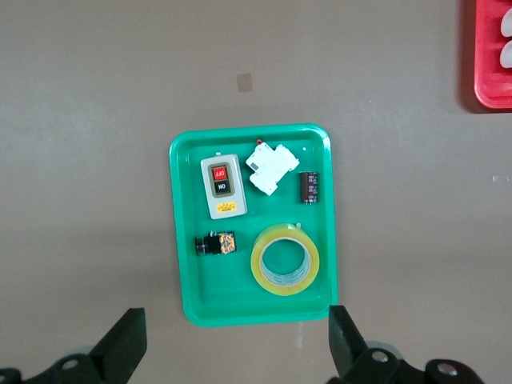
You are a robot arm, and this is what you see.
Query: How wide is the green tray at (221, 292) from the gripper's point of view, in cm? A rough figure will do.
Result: Around 26 cm, I'd say.
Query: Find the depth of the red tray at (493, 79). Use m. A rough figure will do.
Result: The depth is 0.51 m.
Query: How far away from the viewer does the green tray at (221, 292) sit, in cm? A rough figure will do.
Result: It's roughly 55 cm from the lens.
